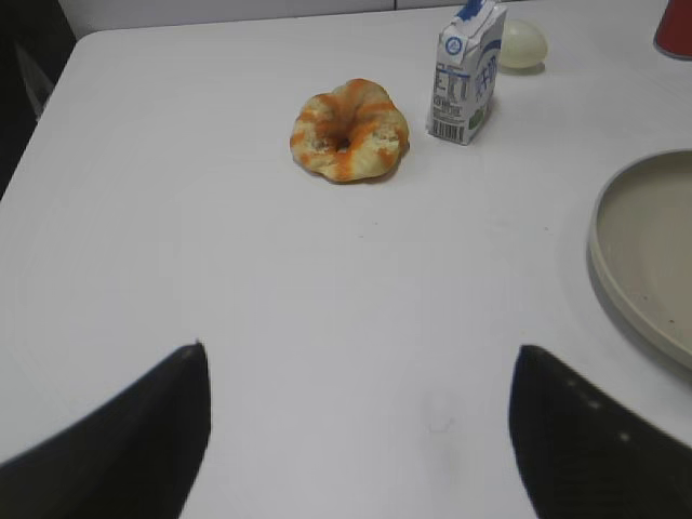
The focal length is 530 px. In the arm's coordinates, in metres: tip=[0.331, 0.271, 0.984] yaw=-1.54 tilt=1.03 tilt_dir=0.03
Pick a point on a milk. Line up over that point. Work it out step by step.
Milk: at (469, 42)
Where the gripper would land: below the picture
Offset right in the picture: about 0.095 m
Offset up in the picture: about 0.341 m
Picture right, in the arm's axes = (cos(yaw), sin(yaw)) = (cos(-1.54), sin(-1.54)) = (0.031, -1.000)
Picture up, in the arm's axes = (-sin(yaw), cos(yaw)) = (1.000, 0.031)
Move = offset right * picture right + offset up * picture up = 0.095 * (0.031, -1.000) + 0.341 * (1.000, 0.031) = (0.344, -0.084) m
Goal = tip + move = (0.331, 0.271) + (0.344, -0.084) = (0.675, 0.187) m
Distance to move = sqrt(0.344^2 + (-0.084)^2) = 0.354 m
Lined up before moving (within 0.02 m)? 0.354 >= 0.02, so no
